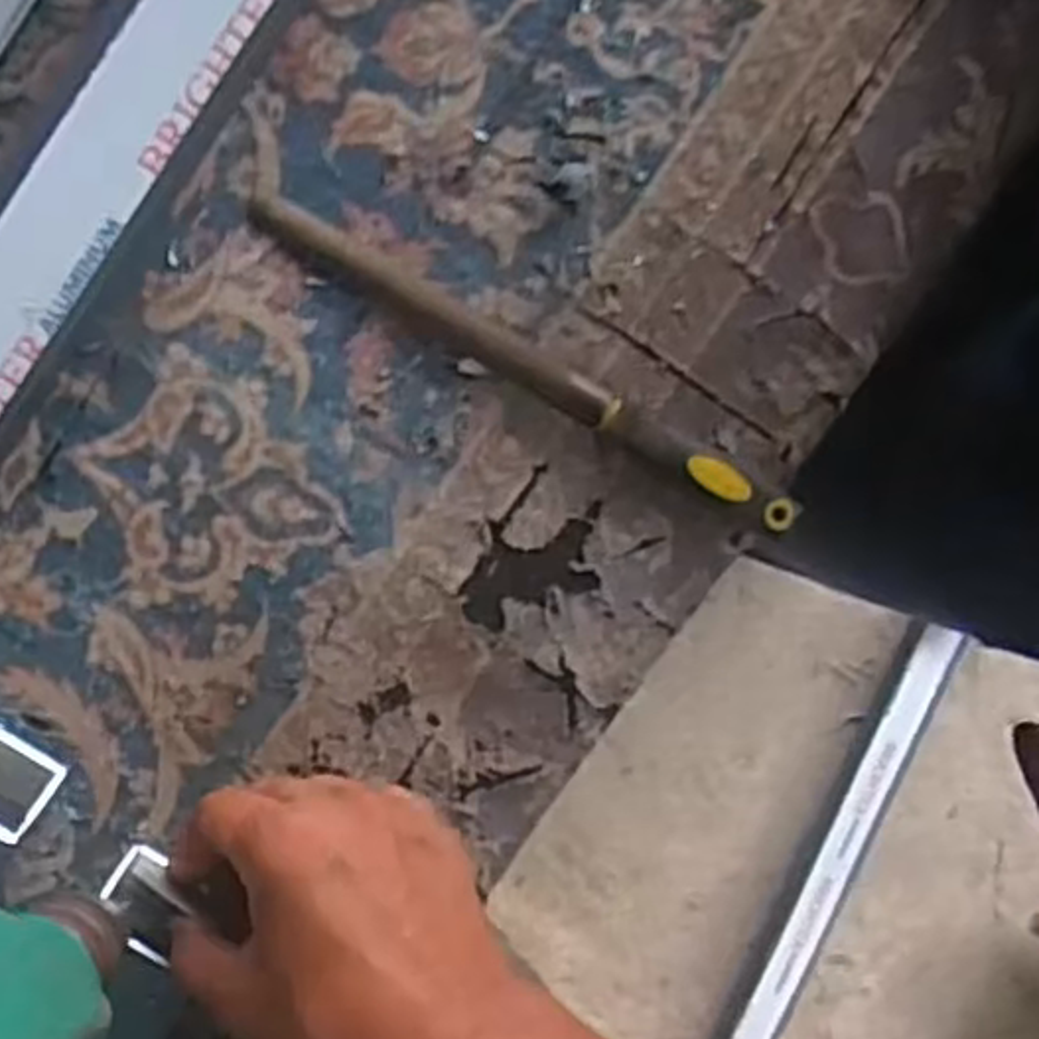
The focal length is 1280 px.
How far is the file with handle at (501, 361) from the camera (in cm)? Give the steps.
Opposite edges: (247, 204), (796, 523)
Physical size ~ 23.6 cm
Size in pixels = sqrt((796 - 247)**2 + (523 - 204)**2) = 635 px
Distance = focal length * physical size / size in pixels = 1280 * 23.6 / 635 = 47.6 cm
